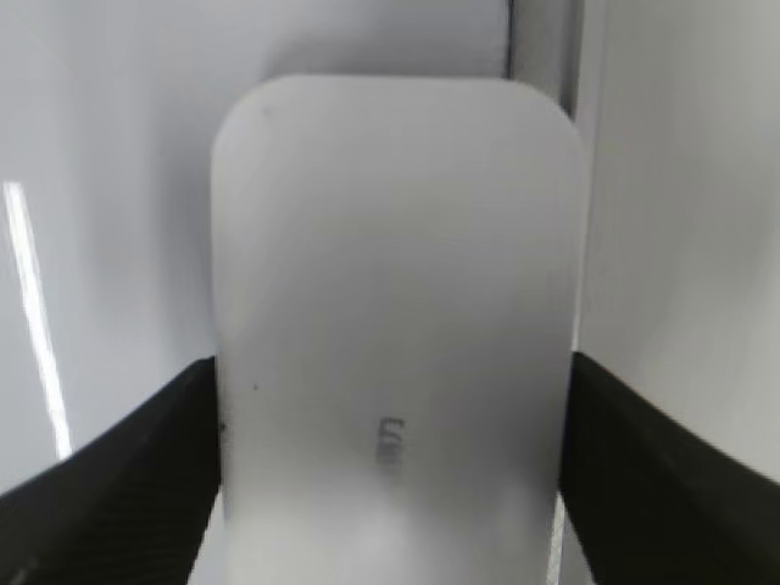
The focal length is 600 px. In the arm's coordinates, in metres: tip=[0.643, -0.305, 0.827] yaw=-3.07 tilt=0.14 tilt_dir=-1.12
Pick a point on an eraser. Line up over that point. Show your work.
Eraser: at (390, 244)
Where the gripper would land: (387, 395)
Gap right in the image ~ 0.002 m
Gap up in the image ~ 0.035 m
Image right, in the arm's axes = (cos(yaw), sin(yaw)) = (cos(-3.07), sin(-3.07)) = (-0.997, -0.072)
Image up, in the arm's axes = (-sin(yaw), cos(yaw)) = (0.072, -0.997)
Move = gap right * image right + gap up * image up = 0.002 * (-0.997, -0.072) + 0.035 * (0.072, -0.997) = (0.001, -0.035) m
Target = tip + move = (0.643, -0.305) + (0.001, -0.035) = (0.644, -0.340) m
Distance to move = sqrt(0.001**2 + (-0.035)**2) = 0.035 m
Lined up to begin with (within 0.02 m)? 0.035 >= 0.02, so no
